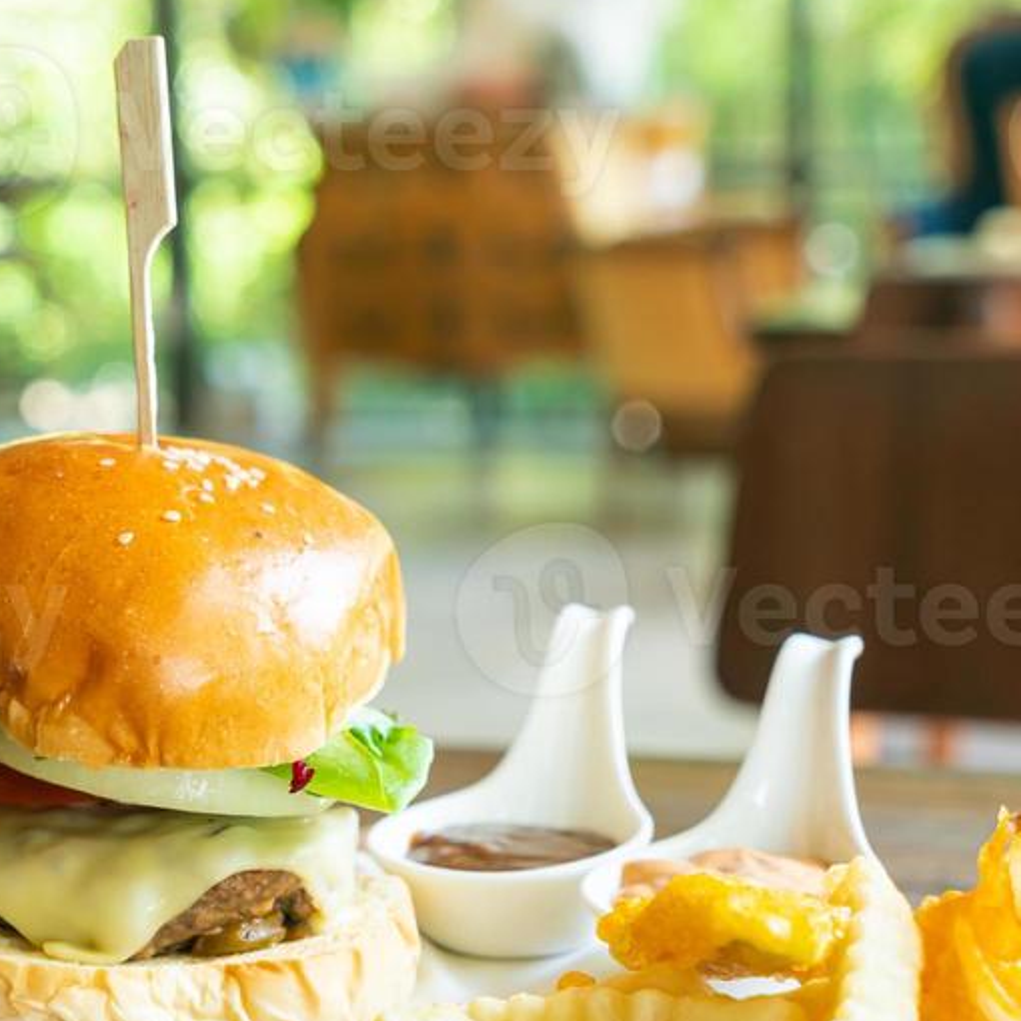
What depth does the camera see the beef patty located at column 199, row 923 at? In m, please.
Roughly 0.632 m.
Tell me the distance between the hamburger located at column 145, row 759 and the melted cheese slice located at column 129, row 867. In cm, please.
Roughly 2.8 cm.
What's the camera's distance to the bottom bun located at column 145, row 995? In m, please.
Roughly 0.611 m.
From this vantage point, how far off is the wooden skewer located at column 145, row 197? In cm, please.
Roughly 61.7 cm.
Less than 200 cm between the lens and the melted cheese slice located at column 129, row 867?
Yes.
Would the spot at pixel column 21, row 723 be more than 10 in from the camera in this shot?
Yes.
